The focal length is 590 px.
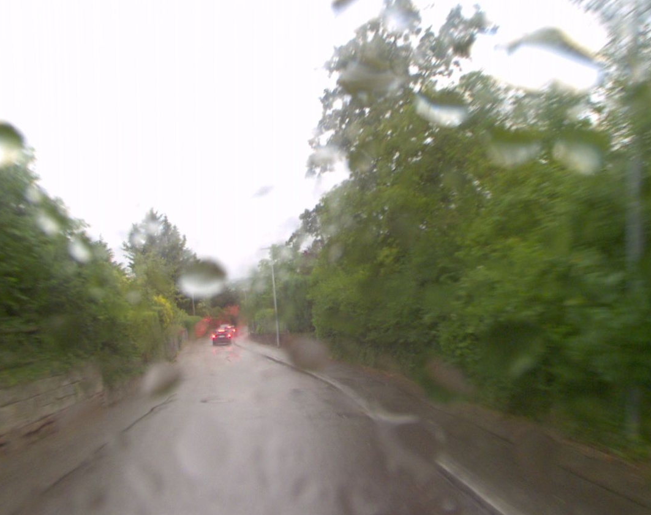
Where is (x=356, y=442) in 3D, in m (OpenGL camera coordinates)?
(0.36, -2.36, -7.46)

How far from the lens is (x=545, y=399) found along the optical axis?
7.41 metres

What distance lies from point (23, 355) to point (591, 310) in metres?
7.18

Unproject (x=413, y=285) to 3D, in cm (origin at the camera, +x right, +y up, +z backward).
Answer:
(158, -57, -1149)

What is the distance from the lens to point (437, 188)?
13.8 metres

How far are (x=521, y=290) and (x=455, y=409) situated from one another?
120 inches

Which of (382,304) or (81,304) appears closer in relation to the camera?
(81,304)

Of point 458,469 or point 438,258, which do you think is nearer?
point 458,469

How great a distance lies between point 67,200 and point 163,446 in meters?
4.82

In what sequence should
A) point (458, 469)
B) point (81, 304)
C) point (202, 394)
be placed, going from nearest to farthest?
point (458, 469), point (81, 304), point (202, 394)

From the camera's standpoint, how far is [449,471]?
5732mm

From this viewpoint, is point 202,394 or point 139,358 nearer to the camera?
point 202,394

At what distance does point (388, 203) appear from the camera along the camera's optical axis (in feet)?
37.1

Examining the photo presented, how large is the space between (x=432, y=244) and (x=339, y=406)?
3.41m

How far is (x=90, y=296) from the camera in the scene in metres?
11.0

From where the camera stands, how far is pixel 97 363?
1106 cm

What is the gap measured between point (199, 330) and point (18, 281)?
65393 mm

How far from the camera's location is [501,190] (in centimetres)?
904

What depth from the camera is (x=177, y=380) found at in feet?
62.0

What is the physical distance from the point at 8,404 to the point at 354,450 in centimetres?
445

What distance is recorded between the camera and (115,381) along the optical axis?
12.0 metres

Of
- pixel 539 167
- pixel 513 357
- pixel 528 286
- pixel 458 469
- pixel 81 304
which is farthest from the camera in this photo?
pixel 81 304

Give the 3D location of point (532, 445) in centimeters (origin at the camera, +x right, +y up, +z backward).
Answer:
(217, -200, -643)
